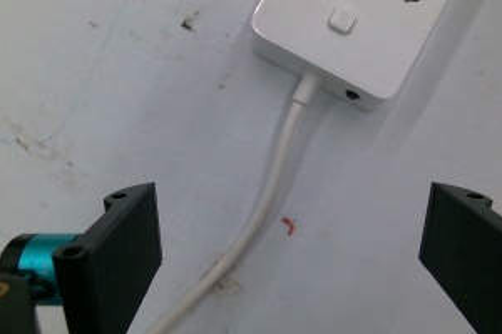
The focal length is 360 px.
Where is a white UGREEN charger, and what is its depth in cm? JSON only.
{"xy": [352, 39], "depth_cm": 18.8}
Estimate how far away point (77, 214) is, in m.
0.23
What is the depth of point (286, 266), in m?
0.22
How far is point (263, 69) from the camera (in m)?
0.22
